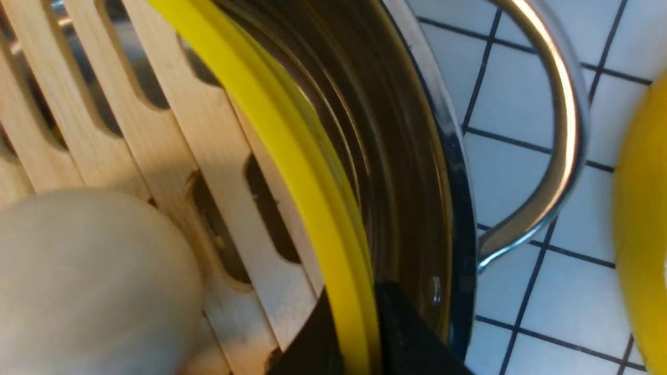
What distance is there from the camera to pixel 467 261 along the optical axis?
137mm

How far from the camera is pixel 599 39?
19.3 cm

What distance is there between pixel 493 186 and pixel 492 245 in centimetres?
6.5

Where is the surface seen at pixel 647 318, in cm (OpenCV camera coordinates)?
(12.2, 4.9, 19.1)

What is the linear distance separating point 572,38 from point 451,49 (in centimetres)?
4.9

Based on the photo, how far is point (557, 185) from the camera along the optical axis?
0.139 m

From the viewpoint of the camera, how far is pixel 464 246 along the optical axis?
0.137 meters

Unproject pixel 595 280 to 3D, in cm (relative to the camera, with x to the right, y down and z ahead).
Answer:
(10.6, 3.6, 20.0)

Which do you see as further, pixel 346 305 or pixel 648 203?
pixel 648 203

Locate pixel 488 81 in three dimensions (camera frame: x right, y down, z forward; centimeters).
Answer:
(6.0, -4.8, 19.8)

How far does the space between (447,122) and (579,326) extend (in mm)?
125

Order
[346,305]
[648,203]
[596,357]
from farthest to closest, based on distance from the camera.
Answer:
[596,357], [648,203], [346,305]

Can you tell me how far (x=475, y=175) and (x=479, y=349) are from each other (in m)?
0.076

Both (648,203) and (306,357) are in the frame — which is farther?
(648,203)

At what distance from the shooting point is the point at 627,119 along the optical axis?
19.5cm

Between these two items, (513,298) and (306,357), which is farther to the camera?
(513,298)

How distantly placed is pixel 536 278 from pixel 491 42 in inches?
3.98

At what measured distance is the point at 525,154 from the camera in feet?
0.651

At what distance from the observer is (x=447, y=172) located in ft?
0.447

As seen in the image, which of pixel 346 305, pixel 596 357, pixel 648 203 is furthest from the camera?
pixel 596 357

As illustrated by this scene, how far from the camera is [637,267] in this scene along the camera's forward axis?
0.623 feet

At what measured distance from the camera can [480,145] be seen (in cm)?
20.0

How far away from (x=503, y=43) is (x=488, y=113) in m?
0.029
